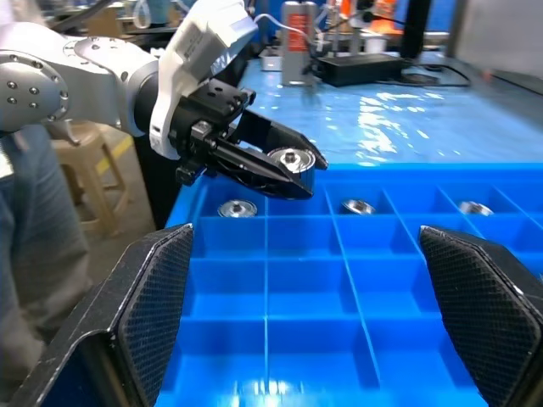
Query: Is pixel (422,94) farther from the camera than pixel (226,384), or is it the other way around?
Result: That would be pixel (422,94).
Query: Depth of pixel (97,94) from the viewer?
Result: It's about 23.4 cm away.
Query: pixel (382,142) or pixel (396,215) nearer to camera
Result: Pixel (396,215) is closest.
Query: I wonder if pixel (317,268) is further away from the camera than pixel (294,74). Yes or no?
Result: No.
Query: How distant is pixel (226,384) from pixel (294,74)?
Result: It's about 75.0 cm.
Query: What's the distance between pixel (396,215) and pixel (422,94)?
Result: 62.3 cm or so.
